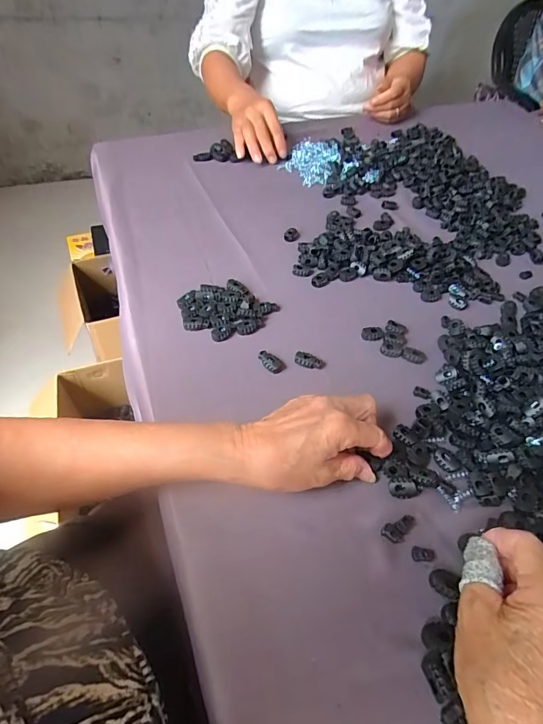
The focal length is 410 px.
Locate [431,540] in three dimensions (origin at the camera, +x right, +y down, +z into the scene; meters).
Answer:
(0.128, 0.142, 0.324)

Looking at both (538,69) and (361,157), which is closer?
(361,157)

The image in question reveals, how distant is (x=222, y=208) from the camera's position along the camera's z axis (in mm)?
619

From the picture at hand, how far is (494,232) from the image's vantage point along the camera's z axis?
59.2 cm

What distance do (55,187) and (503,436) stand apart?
1.845m

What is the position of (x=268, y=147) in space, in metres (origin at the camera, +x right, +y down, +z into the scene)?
(-0.006, -0.370, 0.700)

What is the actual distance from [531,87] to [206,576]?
1.586 m

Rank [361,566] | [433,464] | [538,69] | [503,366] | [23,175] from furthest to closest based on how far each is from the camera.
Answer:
[23,175], [538,69], [503,366], [433,464], [361,566]

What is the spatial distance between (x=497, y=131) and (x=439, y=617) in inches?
37.25

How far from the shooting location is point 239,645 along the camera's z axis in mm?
278

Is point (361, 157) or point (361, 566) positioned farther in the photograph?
point (361, 157)

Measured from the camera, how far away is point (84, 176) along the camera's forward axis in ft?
5.408

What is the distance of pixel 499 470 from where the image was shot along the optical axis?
35.6 cm

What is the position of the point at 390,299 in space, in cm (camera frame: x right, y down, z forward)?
(14.7, -7.7, 50.3)

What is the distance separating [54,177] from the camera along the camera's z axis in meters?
1.621

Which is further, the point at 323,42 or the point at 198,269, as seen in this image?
the point at 323,42

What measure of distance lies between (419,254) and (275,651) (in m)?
0.467

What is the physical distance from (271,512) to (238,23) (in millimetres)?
1004

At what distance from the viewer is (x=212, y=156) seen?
71.2cm

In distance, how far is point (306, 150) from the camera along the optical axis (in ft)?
2.401

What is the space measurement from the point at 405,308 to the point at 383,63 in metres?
0.879

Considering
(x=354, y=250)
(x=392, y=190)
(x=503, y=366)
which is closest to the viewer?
(x=503, y=366)

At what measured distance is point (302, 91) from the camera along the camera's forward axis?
1094 mm
